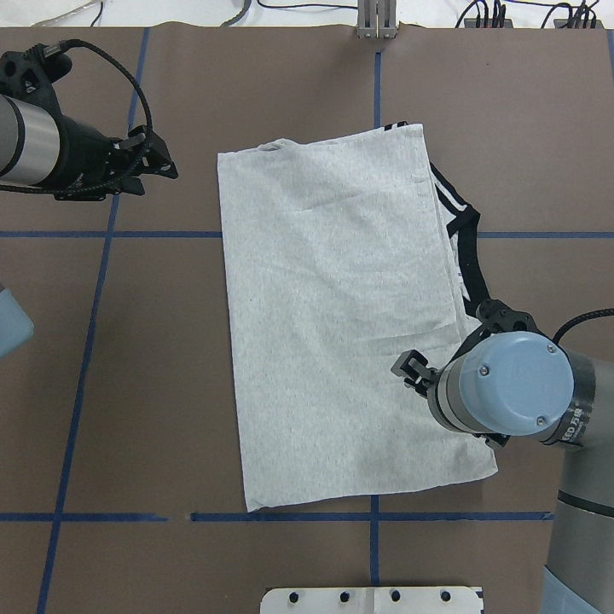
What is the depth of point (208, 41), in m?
1.02
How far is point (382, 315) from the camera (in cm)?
84.5
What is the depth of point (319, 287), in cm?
86.2
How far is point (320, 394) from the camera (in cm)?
80.8
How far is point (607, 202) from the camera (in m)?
0.93
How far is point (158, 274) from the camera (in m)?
0.87
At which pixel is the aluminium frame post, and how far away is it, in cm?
(375, 19), 99.3 cm
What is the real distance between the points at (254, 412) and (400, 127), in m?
0.48
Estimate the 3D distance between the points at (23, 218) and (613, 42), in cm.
100.5
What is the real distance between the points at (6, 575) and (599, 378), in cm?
73.9
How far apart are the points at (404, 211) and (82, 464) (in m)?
0.56
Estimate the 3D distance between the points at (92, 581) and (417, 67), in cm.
89.6
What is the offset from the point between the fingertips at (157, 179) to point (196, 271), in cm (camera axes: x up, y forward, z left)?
-10.7, 13.2, -0.6
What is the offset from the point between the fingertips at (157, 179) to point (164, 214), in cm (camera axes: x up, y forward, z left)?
-1.9, 16.1, 5.3
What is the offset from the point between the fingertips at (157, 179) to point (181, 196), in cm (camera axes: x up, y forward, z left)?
1.2, 17.8, 3.3
